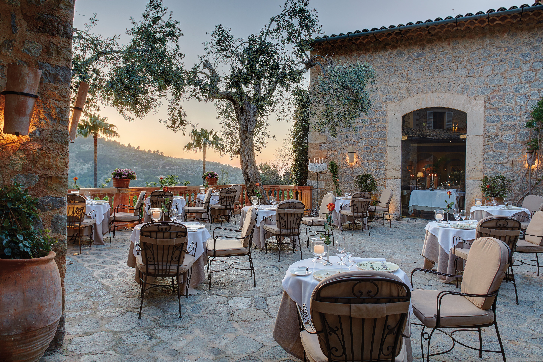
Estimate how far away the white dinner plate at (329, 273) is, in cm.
227.3
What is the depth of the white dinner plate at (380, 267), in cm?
242.0
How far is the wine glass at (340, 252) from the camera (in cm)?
248.0
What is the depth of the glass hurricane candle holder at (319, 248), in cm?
256.8
